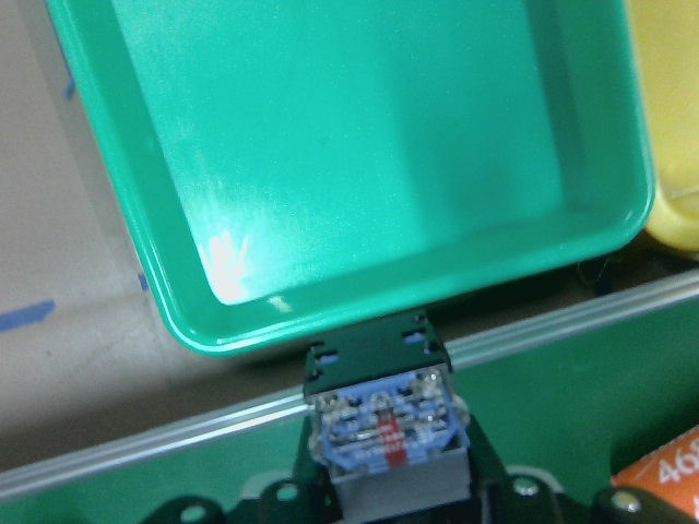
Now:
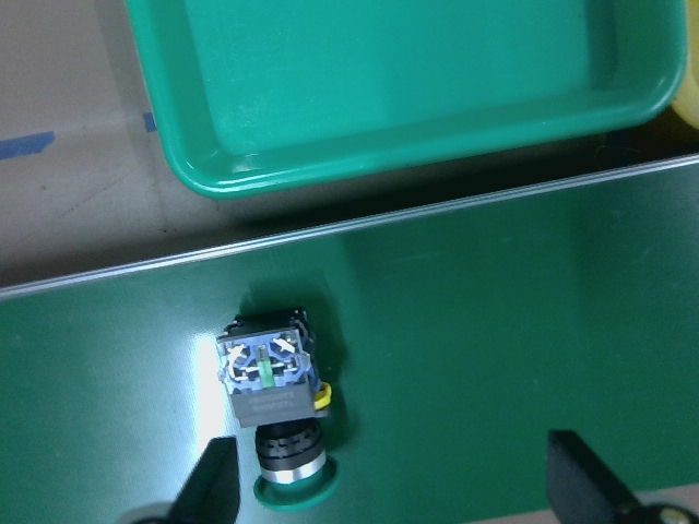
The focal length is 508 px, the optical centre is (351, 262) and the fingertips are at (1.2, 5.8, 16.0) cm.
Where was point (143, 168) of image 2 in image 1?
[143, 326]
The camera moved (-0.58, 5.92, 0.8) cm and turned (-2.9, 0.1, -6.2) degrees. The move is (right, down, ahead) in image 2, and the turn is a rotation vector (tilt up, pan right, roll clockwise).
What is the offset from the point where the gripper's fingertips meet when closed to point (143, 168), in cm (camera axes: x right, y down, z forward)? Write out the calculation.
In image 1: (143, 326)
Lens distortion: small
Without the rotation = (143, 326) rotated by (2.9, -0.1, 6.2) degrees = (138, 277)
Shift in y = 277 - 168 = 109 px
Pixels from centre = 277 - 262 = 15 px
Depth = (focal length × move down - pixels from centre × move ahead) / shift = (508 × 5.92 - 15 × 0.8) / 109 = (3007.36 - 12) / 109 = 2995.36 / 109 = 27.5 cm
Right of the camera = (x - centre x) × depth / focal length = (143 - 351) × 27.5 / 508 = -11.3 cm
Down from the camera = (y - centre y) × depth / focal length = (168 - 262) × 27.5 / 508 = -5.1 cm
Offset = (right, down, depth) - fingertips = (-11.3, -5.1, 27.5) - (1.2, 5.8, 16.0) = (-12.5, -10.9, 11.5) cm
Between the fingers? no
